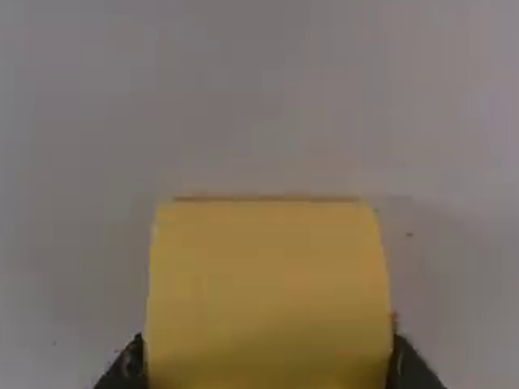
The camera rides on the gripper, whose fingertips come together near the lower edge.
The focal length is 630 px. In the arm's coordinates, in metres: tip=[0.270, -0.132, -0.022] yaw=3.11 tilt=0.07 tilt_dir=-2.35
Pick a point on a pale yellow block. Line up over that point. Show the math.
Pale yellow block: pixel (270, 331)
Where the gripper would land: (249, 376)
Gap right in the picture ≈ 0.003 m
Gap up in the picture ≈ 0.015 m
Picture right, in the arm's axes = (cos(yaw), sin(yaw)) = (cos(3.11), sin(3.11)) = (-1.000, 0.032)
Picture up, in the arm's axes = (-sin(yaw), cos(yaw)) = (-0.032, -1.000)
Move = gap right × picture right + gap up × picture up = 0.003 × (-1.000, 0.032) + 0.015 × (-0.032, -1.000) = (-0.003, -0.015) m
Goal = tip + move = (0.270, -0.132) + (-0.003, -0.015) = (0.267, -0.147) m
Length of the move = √((-0.003)² + (-0.015)²) = 0.015 m
Lined up before the move (within 0.02 m)? 0.015 < 0.02, so yes
